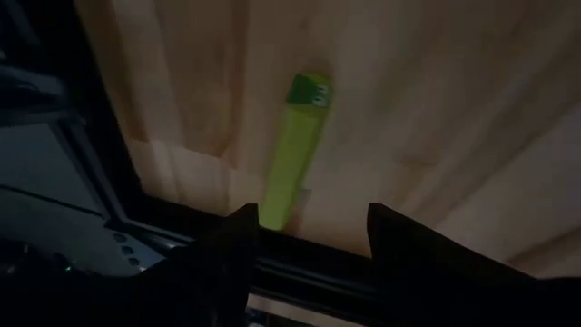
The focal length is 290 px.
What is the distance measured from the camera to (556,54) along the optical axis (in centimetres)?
8.3

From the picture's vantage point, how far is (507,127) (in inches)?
4.02

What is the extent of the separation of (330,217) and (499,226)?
0.270ft

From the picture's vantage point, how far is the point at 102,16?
10.5 centimetres

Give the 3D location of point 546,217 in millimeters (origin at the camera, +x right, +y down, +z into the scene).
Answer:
(113, 23, 129)

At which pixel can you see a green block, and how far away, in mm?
(299, 146), 105 mm

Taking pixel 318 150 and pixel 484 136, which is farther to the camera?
pixel 318 150

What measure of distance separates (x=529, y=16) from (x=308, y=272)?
0.539 feet

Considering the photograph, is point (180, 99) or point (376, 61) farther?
point (180, 99)

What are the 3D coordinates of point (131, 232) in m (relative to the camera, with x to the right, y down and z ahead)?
(-0.106, 0.043, 0.192)

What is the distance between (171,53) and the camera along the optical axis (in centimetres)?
11.0

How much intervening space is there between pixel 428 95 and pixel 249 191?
0.103m

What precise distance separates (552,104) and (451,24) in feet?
0.144

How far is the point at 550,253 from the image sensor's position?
0.146 metres

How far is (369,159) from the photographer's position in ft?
0.419

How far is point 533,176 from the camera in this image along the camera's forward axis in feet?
0.376

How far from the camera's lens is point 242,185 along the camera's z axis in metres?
0.162

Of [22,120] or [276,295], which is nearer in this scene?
[22,120]
